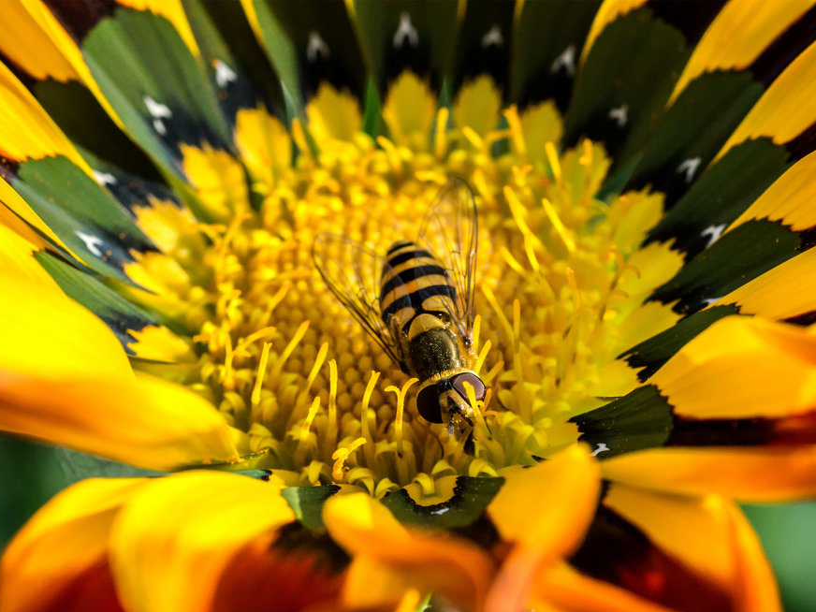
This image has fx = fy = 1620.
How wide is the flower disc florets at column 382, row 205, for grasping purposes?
0.9 inches
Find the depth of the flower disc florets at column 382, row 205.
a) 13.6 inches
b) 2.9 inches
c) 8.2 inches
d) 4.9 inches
b
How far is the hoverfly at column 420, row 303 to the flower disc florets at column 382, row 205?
0.3 inches
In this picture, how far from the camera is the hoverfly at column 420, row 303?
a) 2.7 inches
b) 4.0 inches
a
